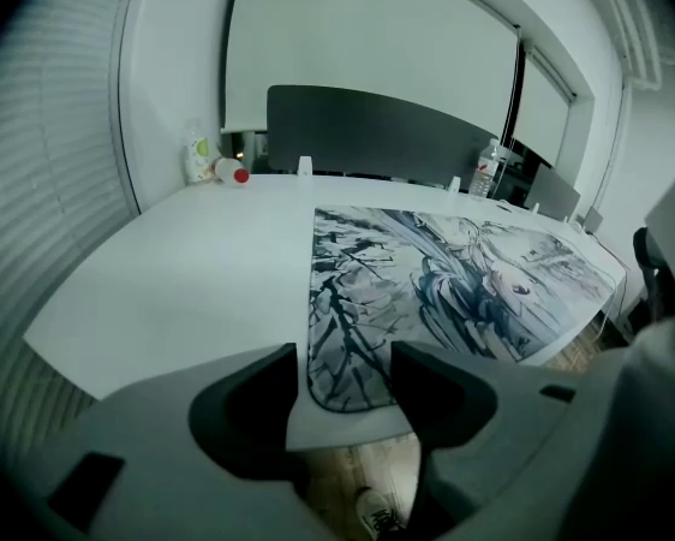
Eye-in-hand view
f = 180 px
<question>For point <430, 136> and point <327, 337>, whose distance to the camera is larger?</question>
<answer>Point <430, 136></answer>
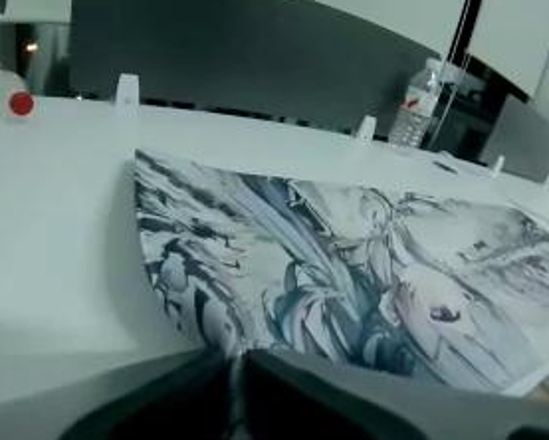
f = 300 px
<question>For point <111, 165> and point <88, 86>, whose distance to the camera is larger?</question>
<answer>Point <88, 86></answer>
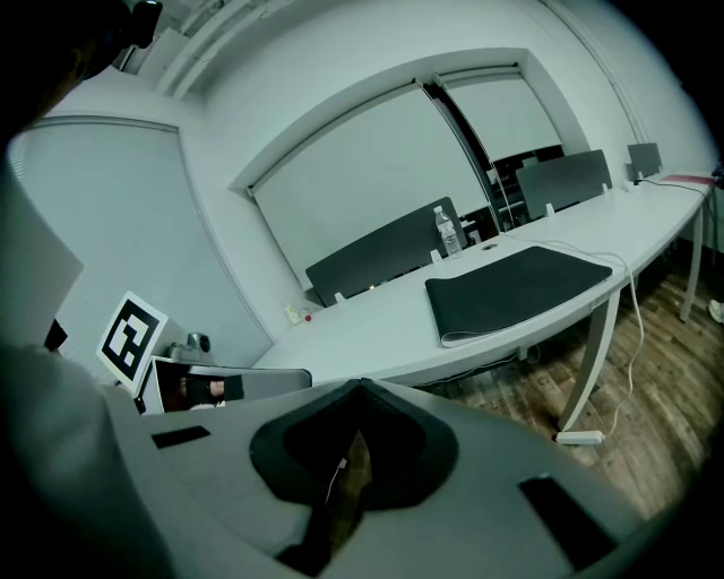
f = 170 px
<question>For point <317, 213> and point <484, 257>, whose distance to the camera is larger?</question>
<answer>Point <317, 213></answer>
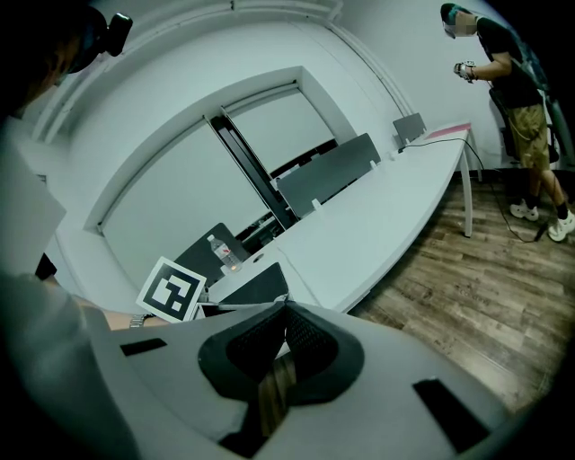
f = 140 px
<question>For point <259, 108> and point <270, 269>, whose distance to the camera is larger?</question>
<answer>Point <259, 108></answer>
